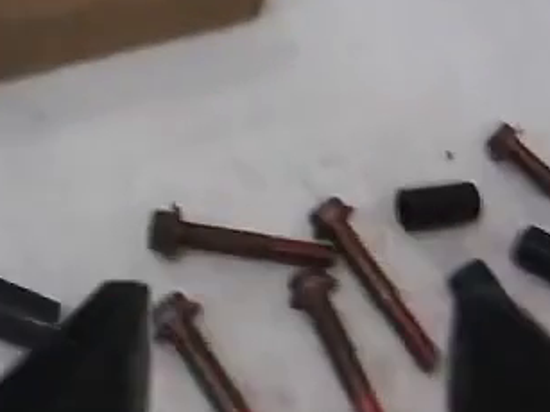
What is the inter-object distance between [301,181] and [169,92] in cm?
7.0

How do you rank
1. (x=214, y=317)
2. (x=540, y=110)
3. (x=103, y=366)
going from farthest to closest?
(x=540, y=110) > (x=214, y=317) > (x=103, y=366)

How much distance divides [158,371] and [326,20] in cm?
20.3

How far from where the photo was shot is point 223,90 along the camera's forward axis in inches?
15.46

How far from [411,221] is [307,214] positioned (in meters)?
0.044

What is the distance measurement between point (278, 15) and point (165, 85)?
0.254ft

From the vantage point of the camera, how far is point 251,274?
347 millimetres

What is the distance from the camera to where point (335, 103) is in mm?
408

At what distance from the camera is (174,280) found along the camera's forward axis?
336mm

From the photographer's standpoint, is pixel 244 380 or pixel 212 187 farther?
pixel 212 187

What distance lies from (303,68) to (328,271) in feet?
0.351

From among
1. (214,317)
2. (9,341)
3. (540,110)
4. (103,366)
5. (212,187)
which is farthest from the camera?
(540,110)

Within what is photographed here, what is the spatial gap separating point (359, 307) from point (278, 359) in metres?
0.041

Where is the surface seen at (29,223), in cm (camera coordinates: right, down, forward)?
(-9.1, 0.6, 33.3)

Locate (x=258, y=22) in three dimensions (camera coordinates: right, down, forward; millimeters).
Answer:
(-8, -89, 422)

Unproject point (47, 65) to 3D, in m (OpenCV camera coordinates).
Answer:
(-0.095, -0.059, 0.369)

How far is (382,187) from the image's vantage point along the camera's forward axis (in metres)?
0.388

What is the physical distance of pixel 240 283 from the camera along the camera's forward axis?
1.127 feet

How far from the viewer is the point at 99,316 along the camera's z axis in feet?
0.346

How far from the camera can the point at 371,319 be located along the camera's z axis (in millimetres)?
351

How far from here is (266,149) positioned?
15.03 inches

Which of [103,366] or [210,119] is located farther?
[210,119]

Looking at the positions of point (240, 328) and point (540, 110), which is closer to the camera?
point (240, 328)
